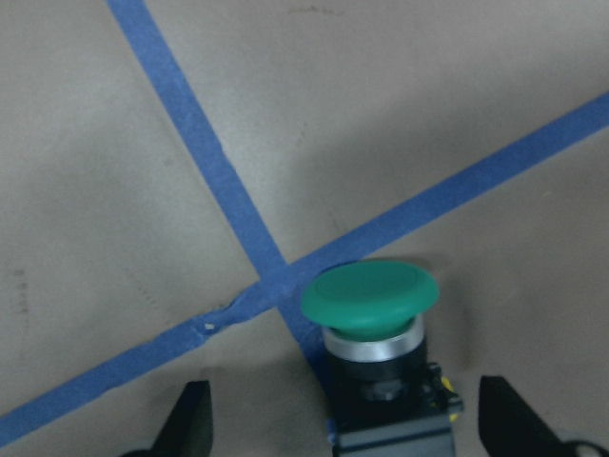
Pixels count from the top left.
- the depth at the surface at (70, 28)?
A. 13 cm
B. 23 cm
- A
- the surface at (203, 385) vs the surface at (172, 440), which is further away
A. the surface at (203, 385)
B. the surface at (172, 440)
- A
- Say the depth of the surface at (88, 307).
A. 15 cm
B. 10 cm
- A
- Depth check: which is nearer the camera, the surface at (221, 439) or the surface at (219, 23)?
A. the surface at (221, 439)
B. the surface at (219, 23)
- B
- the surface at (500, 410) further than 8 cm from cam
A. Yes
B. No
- A
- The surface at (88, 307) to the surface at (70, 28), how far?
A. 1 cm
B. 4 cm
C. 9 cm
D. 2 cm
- C
